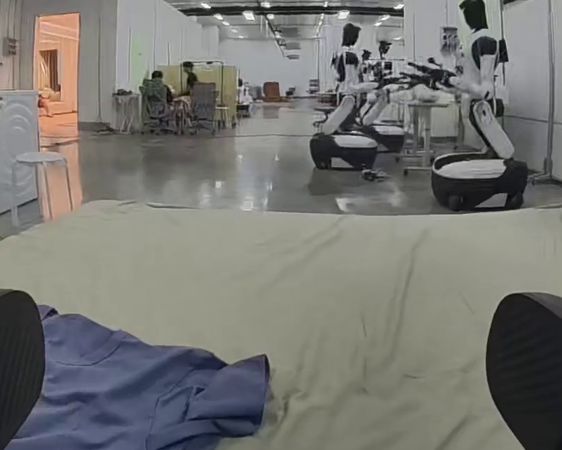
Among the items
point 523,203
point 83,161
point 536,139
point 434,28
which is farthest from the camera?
point 434,28

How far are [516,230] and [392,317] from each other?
2.021 feet

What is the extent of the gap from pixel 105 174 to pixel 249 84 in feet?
16.180

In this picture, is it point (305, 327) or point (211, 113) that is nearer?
point (305, 327)

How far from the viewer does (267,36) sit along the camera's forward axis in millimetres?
7913

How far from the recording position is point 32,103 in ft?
8.208

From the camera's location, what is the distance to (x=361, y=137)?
4.186m

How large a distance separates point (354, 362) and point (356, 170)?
3.867m

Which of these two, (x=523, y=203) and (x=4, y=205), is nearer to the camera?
(x=4, y=205)

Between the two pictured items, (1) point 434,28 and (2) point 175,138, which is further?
(2) point 175,138

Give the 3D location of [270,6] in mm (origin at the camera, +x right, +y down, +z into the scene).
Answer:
(-222, -4735, 7765)

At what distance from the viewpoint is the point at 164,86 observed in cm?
668.5

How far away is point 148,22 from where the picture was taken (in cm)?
761.4

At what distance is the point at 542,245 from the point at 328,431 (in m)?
0.803

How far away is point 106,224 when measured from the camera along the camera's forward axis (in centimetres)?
111.1

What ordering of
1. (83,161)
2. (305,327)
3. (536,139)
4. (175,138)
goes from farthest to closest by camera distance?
(175,138) > (83,161) > (536,139) > (305,327)

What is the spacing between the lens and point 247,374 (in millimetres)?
527

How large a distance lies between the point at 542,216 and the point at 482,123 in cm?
182.4

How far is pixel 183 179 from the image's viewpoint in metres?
4.020

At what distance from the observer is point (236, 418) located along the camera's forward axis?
45.2 cm

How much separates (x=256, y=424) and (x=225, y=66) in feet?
25.881

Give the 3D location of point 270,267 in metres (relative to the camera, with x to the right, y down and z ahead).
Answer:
(-0.024, 0.096, 0.899)

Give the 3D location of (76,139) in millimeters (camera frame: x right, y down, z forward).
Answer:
(-3558, -1320, 6235)
